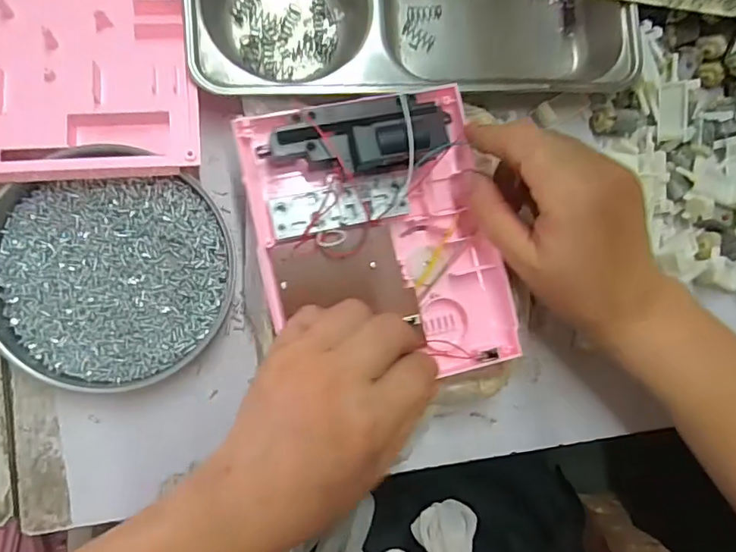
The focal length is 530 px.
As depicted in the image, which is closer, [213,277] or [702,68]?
[213,277]

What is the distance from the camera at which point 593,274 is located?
264mm

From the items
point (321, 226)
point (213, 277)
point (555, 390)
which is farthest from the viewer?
point (555, 390)

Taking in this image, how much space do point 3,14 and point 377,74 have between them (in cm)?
21.9

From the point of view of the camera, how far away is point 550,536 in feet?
1.333

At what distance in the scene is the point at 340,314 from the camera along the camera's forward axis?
0.265 metres

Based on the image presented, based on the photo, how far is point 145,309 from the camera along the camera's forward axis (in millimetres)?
313

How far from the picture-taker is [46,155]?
0.294 m

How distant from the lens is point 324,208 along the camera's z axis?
0.955ft

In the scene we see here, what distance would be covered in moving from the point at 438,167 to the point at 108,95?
195mm

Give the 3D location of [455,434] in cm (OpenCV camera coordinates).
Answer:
(5.7, 10.3, 34.7)

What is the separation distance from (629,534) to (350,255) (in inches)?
28.78

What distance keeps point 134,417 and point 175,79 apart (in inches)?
7.93

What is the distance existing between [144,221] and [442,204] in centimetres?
17.8

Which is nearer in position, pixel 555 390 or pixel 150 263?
pixel 150 263

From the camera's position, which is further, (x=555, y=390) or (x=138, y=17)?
(x=555, y=390)

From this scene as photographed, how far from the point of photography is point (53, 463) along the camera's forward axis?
31.0 cm

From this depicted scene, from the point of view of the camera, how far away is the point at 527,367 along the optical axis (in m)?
0.359

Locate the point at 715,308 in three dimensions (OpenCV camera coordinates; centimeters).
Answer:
(25.2, 2.3, 38.8)

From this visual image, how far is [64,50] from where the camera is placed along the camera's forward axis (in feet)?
1.014

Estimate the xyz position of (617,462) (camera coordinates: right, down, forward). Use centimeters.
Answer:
(47.1, 35.3, 101.0)

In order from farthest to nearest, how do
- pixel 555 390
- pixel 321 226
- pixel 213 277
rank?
1. pixel 555 390
2. pixel 213 277
3. pixel 321 226

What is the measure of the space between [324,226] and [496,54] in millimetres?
187
